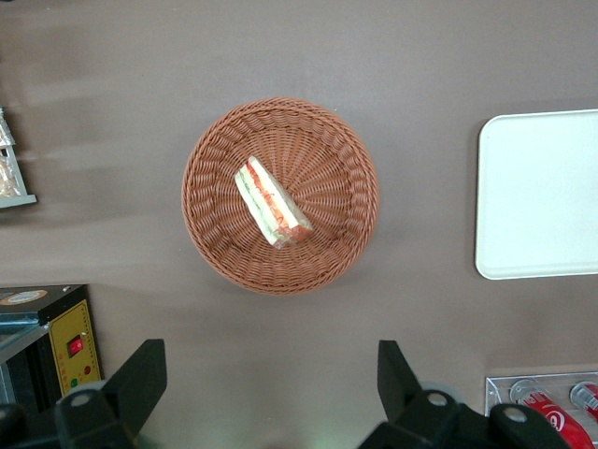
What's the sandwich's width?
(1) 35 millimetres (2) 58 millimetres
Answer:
(2)
